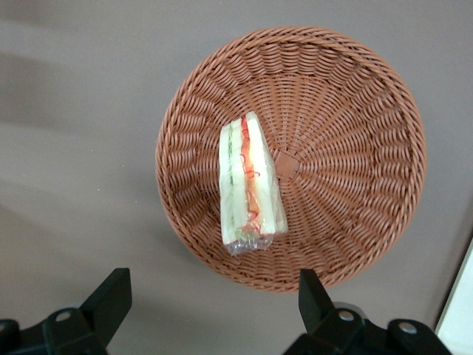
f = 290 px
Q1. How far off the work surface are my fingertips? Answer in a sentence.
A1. The drop is 21.6 centimetres.

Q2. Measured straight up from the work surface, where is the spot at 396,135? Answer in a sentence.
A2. Its height is 4.3 centimetres.

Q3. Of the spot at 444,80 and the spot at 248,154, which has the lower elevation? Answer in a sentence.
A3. It's the spot at 444,80.

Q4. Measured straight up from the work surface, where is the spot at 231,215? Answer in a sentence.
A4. Its height is 11.5 centimetres.

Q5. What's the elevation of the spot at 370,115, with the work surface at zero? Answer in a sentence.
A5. It's 2.3 centimetres up.

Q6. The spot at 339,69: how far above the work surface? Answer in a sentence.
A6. It's 3.6 centimetres up.

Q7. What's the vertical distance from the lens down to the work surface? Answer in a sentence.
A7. It's 36.9 centimetres up.

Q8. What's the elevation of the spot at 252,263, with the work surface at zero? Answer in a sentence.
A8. Its height is 3.4 centimetres.

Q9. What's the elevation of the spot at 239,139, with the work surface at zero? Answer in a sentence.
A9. Its height is 6.1 centimetres.

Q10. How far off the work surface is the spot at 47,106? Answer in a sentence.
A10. Its height is 0.0 centimetres.

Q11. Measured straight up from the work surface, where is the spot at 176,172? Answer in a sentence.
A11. Its height is 3.9 centimetres.

